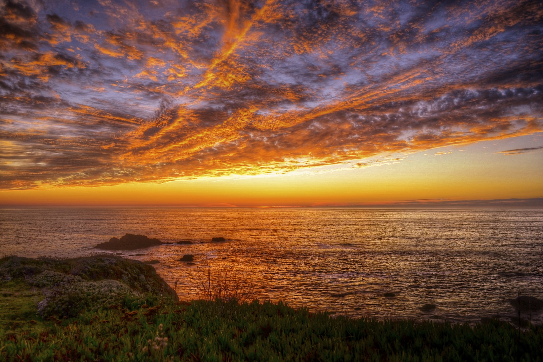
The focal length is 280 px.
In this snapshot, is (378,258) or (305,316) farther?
(378,258)

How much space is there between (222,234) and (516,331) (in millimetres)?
62870

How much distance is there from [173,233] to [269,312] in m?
64.0

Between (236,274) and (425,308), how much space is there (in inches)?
625

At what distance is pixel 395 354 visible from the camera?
5.25 m

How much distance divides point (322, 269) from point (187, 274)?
13593mm

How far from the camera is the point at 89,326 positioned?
6629mm

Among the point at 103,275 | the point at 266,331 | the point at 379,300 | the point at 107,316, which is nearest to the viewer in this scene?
the point at 266,331

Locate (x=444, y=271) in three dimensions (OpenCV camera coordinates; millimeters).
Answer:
(17300, 9032, 27609)

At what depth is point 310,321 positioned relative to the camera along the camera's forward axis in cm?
691

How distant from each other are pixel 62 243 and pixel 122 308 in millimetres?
48706

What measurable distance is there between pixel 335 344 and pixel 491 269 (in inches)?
1257

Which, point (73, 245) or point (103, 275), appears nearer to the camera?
point (103, 275)

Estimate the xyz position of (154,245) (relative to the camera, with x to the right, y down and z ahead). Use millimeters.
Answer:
(-20131, 11049, 47438)

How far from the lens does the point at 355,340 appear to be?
5863 millimetres

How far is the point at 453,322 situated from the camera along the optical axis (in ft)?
48.9

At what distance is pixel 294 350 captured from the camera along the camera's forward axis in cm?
529

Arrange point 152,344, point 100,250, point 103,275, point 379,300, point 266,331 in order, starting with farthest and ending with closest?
point 100,250 > point 379,300 > point 103,275 > point 266,331 > point 152,344

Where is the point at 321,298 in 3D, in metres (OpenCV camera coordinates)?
(3.49, 8.23, 19.34)

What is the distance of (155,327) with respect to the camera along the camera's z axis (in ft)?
20.9

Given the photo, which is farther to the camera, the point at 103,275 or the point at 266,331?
the point at 103,275

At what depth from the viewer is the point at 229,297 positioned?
362 inches

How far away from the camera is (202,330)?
631cm
